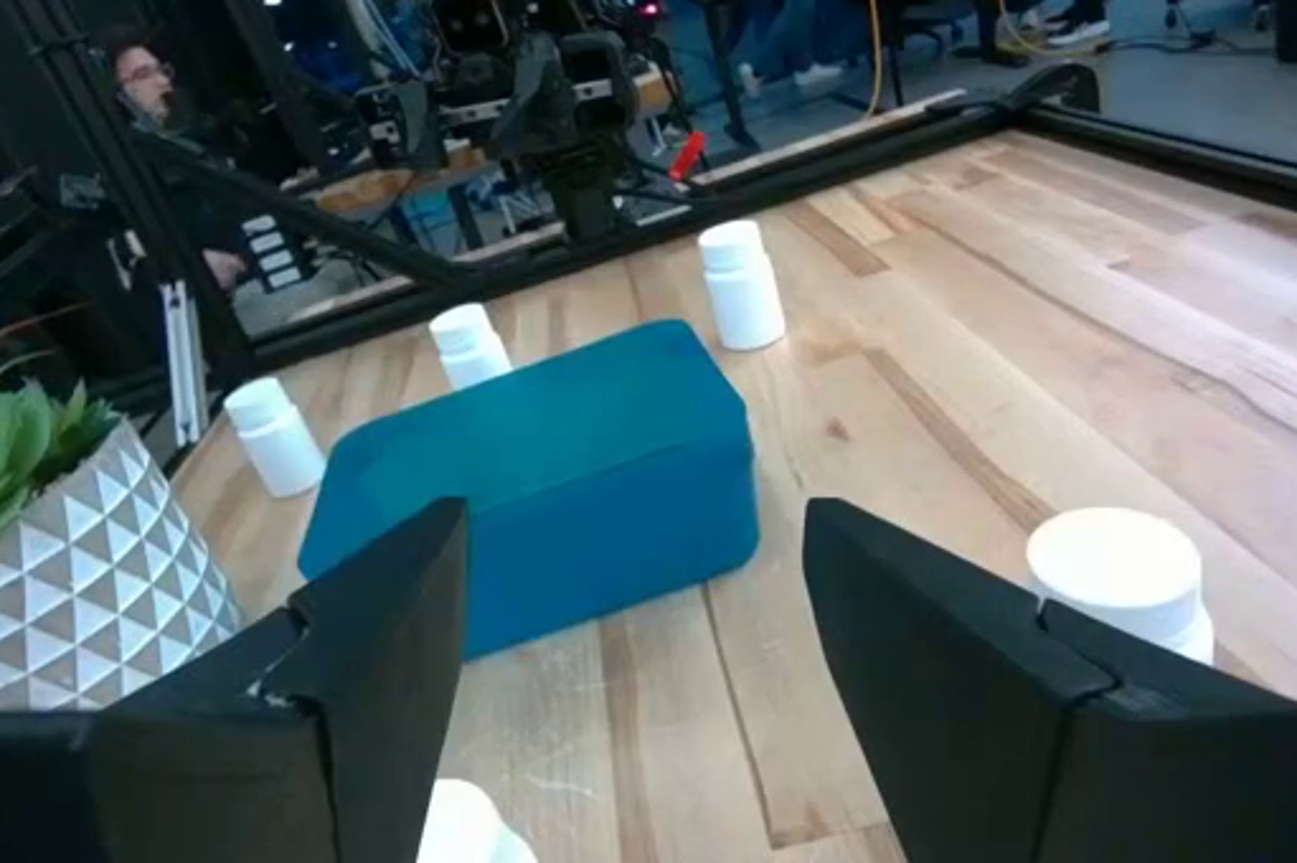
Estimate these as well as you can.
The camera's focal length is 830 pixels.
<question>The bottle near column 742, row 288: how wide?
(1) 0.008 m
(2) 0.018 m
(3) 0.039 m
(4) 0.004 m</question>
<answer>(3) 0.039 m</answer>
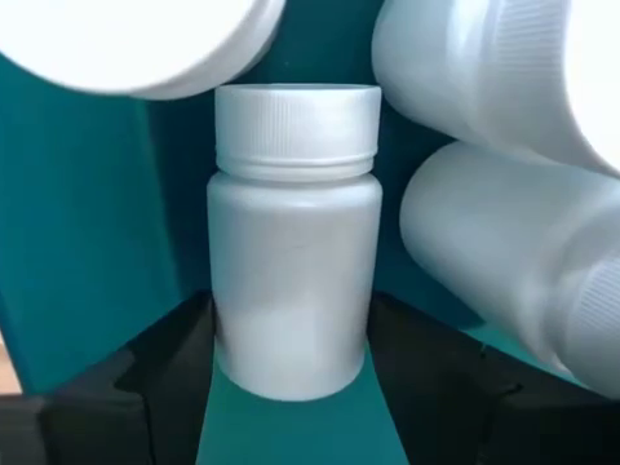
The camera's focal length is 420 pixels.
<question>The round cap near column 297, row 129: how wide (m)?</question>
<answer>0.017 m.</answer>
